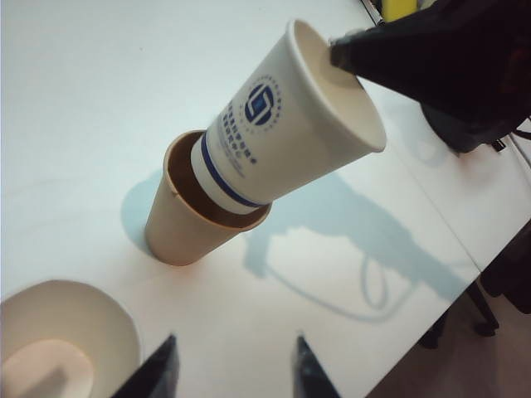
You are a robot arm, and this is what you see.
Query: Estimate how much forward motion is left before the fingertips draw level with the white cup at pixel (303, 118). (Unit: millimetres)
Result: Along the gripper's pointing direction, the white cup at pixel (303, 118) lies ahead of the fingertips by 90 millimetres.
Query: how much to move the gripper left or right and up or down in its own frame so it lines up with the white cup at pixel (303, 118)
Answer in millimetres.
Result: In the gripper's frame, pointing the fingers straight at the white cup at pixel (303, 118) calls for a shift of 21 millimetres to the right and 33 millimetres up.
